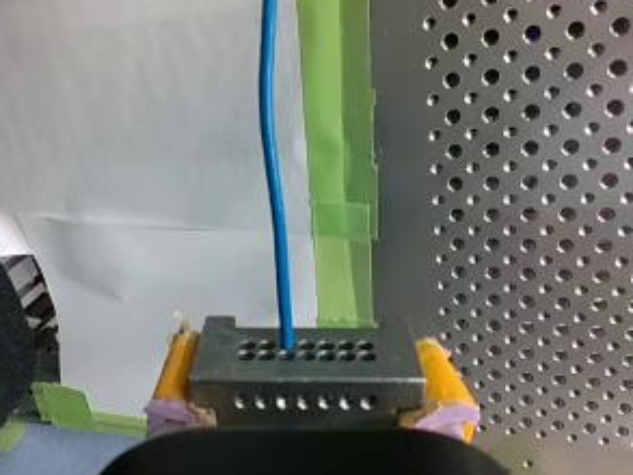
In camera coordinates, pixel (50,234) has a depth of 53.0 centimetres.
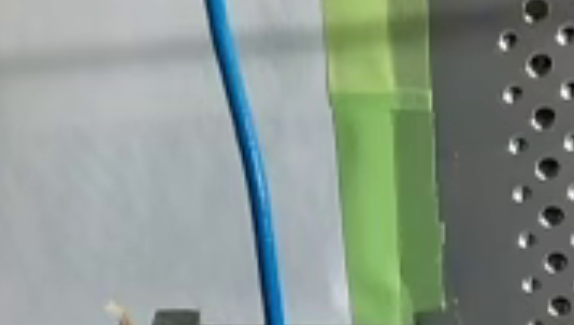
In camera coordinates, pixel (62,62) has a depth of 42.6 centimetres.
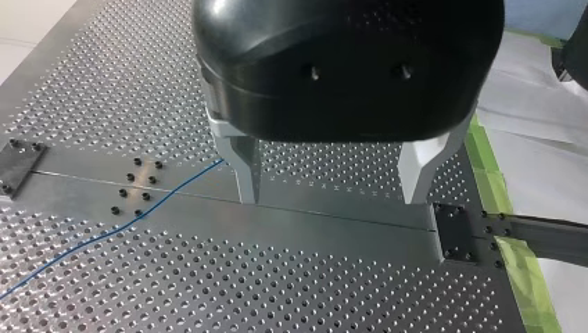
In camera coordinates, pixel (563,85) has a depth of 101.1 centimetres.
